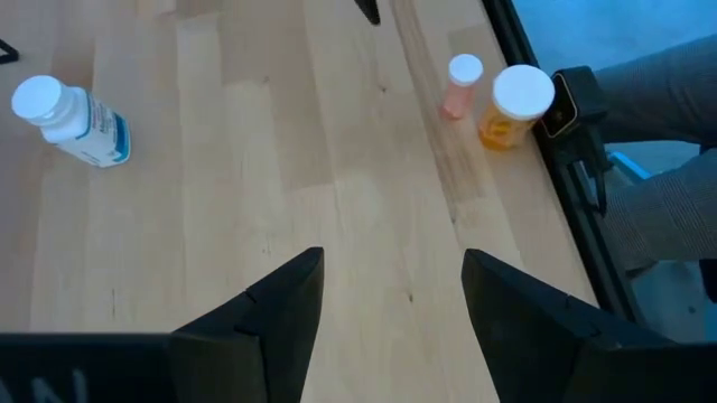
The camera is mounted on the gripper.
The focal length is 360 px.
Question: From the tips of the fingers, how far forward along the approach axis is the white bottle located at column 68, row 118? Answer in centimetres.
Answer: roughly 19.9 centimetres

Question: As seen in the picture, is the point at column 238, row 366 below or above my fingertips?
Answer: below

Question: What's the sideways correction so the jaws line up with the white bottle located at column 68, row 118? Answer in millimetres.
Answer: left by 248 millimetres

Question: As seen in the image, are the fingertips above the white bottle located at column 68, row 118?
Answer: no

